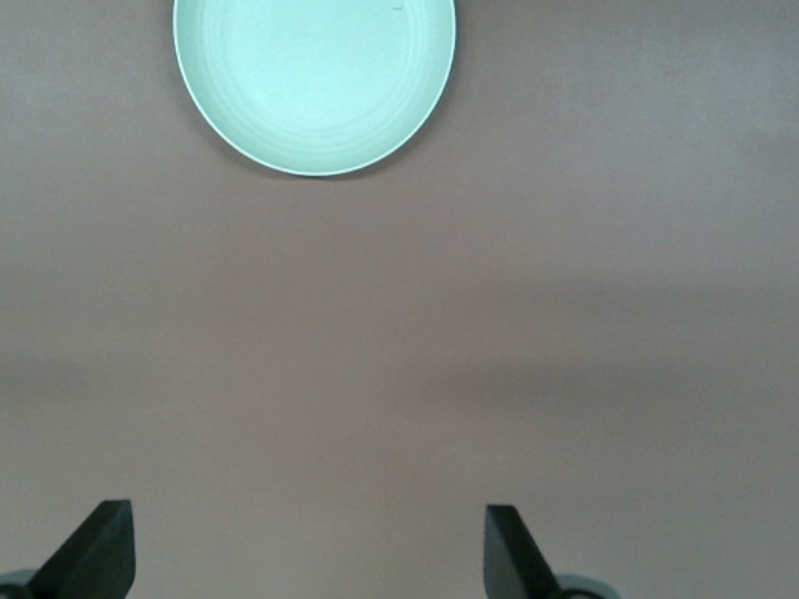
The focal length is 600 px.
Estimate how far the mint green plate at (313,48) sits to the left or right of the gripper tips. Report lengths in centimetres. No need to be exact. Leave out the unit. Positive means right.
-2
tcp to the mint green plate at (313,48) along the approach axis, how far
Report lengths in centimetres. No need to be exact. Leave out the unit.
36
